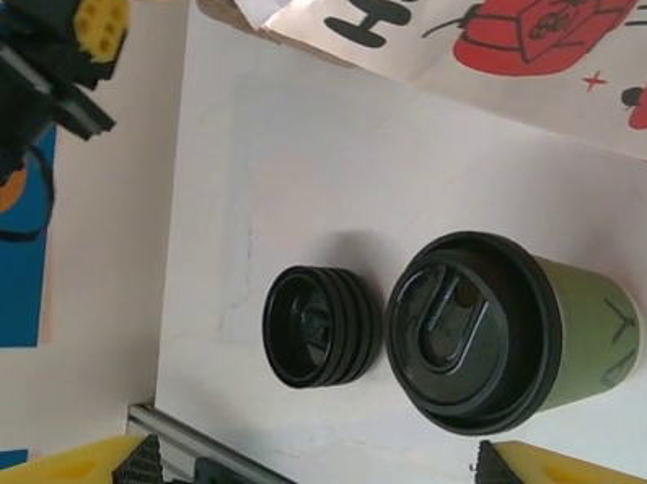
Operator: from the fingertips to the coffee cup, what's the x, y, z offset in mm? axes are x right, y down, z forward.
Robot: (125, 9, 185)
